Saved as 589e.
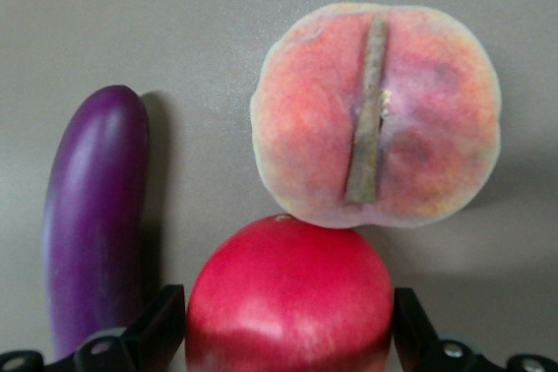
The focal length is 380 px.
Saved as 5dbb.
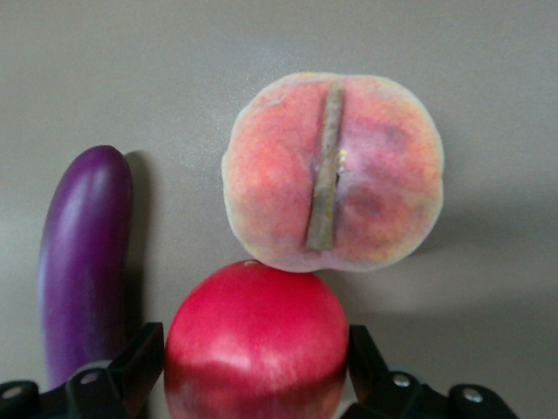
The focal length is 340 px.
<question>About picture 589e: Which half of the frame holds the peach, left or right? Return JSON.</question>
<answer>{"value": "right"}</answer>
